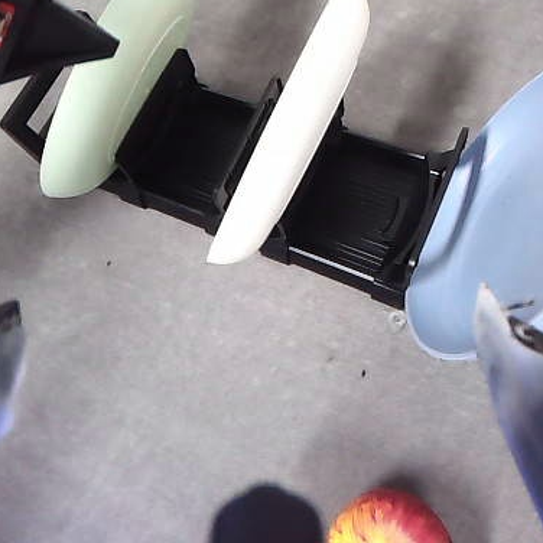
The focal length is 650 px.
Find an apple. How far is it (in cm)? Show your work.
Pixel: (390, 522)
Endpoints: (338, 514), (436, 514)
Apparent size = 436 - 338 = 98 px
Actual size ≈ 5.3 cm
Distance from the camera = focal length × actual size / apparent size = 650 × 5.3 / 98 = 35.2 cm
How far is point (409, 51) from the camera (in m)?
0.548
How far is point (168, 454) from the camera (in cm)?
44.8
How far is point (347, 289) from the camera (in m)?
0.473
